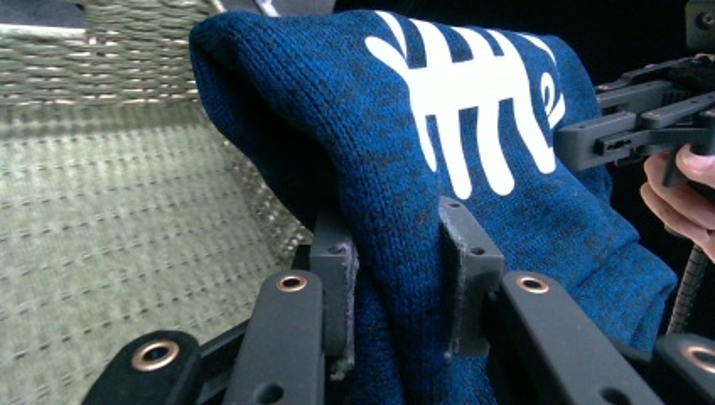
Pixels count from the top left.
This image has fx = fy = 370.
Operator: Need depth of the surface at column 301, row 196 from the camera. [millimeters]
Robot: It's roughly 112 mm from the lens.
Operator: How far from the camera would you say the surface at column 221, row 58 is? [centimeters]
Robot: I'd estimate 9 cm.
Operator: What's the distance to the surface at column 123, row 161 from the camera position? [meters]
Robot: Its depth is about 0.30 m.
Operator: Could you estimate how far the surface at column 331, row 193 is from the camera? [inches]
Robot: Roughly 4 in from the viewpoint.
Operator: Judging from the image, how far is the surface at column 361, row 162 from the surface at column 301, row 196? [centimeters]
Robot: Looks like 4 cm.
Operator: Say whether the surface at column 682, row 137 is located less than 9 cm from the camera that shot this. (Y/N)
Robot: N
